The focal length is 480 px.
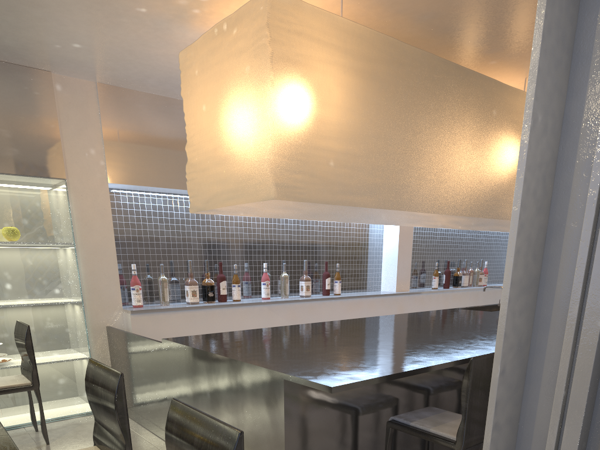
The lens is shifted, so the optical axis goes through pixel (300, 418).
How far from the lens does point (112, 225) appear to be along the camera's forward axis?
1897mm

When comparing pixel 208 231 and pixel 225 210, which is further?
pixel 208 231

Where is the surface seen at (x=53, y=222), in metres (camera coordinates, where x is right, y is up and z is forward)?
(-0.90, 0.71, 1.76)

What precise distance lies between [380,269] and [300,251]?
656 millimetres

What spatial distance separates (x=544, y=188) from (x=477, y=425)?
0.60 metres

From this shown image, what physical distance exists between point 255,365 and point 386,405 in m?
0.39

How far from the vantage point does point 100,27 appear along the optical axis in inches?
52.8

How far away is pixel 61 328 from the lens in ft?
6.11

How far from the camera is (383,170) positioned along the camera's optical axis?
136 cm

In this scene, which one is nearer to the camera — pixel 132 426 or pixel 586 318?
pixel 586 318

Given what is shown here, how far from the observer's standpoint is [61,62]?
157 centimetres

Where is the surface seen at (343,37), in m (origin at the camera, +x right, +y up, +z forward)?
(0.11, 0.93, 1.17)

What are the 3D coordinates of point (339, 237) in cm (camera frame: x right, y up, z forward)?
(23, 105, 279)

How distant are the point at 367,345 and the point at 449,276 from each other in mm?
2207

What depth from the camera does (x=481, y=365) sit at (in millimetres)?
1033

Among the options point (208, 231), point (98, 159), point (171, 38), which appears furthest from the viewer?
point (208, 231)

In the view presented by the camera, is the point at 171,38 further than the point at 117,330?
No

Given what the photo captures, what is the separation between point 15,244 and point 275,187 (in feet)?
3.60

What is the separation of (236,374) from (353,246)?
1936 mm

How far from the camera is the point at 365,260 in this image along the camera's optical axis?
9.71 ft

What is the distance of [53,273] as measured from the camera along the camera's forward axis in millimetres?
1798

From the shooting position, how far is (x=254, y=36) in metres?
1.09

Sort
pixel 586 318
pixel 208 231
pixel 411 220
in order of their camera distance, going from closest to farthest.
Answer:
pixel 586 318
pixel 411 220
pixel 208 231
